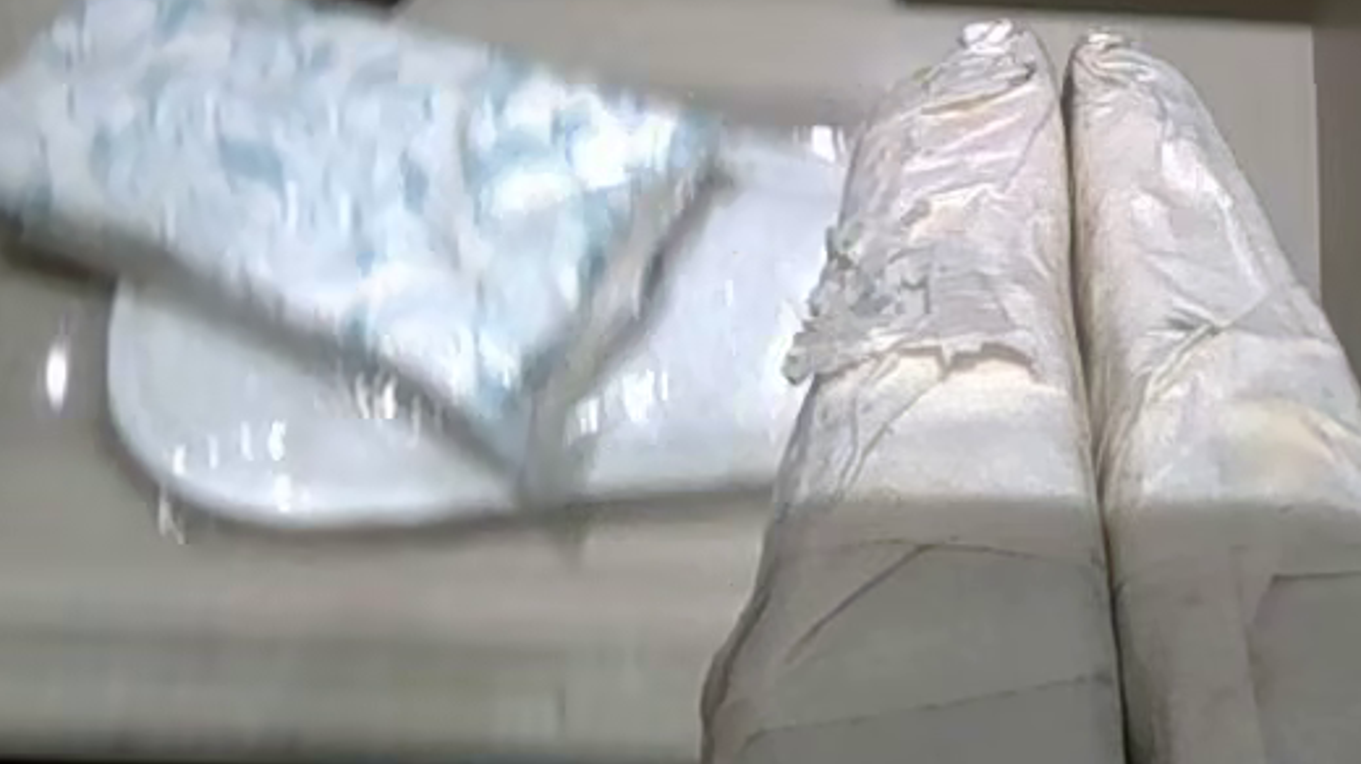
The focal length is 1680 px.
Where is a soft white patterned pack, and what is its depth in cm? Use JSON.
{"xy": [312, 158], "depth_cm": 44.9}
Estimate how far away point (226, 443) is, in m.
0.451
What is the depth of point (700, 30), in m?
0.531
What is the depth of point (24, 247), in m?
0.506
